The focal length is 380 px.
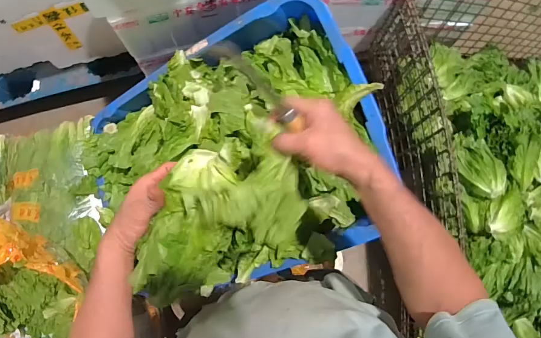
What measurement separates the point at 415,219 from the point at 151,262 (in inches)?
11.79

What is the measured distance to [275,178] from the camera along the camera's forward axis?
1.410ft

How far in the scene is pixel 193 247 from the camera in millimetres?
418

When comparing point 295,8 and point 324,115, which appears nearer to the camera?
point 324,115

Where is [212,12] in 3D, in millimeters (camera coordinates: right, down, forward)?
(-124, -356, 788)

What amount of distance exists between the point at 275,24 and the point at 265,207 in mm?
460

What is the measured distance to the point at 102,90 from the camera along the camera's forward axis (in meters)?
1.36

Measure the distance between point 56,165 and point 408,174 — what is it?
1086 millimetres

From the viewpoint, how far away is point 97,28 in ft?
3.83

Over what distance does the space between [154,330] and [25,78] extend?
120.6 centimetres

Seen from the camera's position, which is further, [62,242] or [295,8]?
[62,242]

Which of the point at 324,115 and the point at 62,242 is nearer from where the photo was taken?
the point at 324,115

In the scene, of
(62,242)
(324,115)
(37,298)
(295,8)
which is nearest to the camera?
(324,115)

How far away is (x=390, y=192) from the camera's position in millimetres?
390

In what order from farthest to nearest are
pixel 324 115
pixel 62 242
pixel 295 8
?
pixel 62 242 > pixel 295 8 > pixel 324 115

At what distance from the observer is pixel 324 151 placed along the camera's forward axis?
0.40 m

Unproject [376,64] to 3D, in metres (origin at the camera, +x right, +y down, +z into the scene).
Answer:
(0.400, -0.374, 1.301)

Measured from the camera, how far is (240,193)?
396 mm

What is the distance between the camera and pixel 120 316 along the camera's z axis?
1.295 ft

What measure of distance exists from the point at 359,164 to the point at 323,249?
0.27m

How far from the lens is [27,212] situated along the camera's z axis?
94.0 cm

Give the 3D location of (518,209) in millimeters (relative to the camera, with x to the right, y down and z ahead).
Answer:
(719, 121, 895)

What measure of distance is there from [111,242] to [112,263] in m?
0.03
